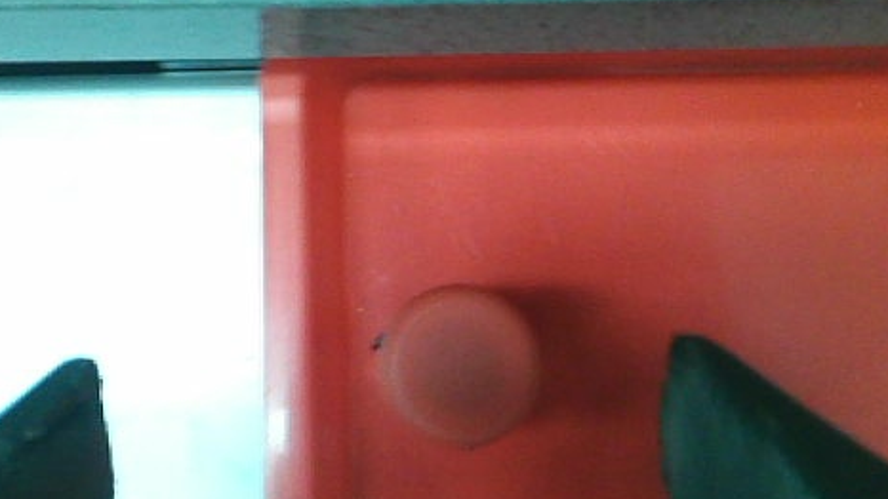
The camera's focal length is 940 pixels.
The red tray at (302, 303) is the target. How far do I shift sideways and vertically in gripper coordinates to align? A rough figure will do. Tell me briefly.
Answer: Go 2 cm left and 6 cm down.
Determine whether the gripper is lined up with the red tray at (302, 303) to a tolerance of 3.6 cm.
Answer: Nope.
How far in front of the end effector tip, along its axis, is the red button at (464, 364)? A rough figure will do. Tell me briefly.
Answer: Around 9 cm forward.
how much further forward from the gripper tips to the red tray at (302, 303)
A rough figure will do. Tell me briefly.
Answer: Approx. 13 cm.
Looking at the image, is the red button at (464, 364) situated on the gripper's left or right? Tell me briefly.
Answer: It's right for the red button at (464, 364).
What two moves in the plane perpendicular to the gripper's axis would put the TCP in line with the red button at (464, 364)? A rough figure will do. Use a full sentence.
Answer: It's 2 cm right and 5 cm down in the gripper's frame.
